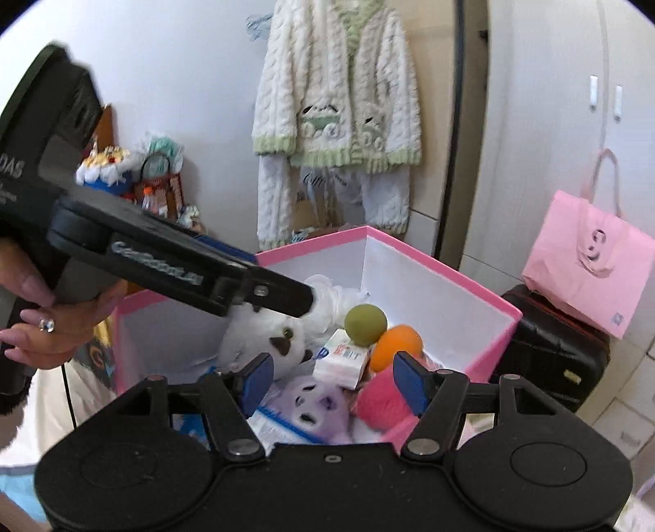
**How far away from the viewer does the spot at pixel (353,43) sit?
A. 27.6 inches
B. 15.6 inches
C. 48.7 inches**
A. 27.6 inches

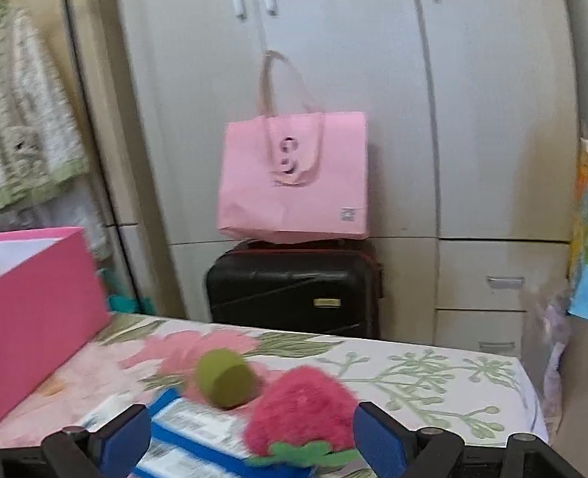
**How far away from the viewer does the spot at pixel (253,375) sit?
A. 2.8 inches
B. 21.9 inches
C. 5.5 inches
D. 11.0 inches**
D. 11.0 inches

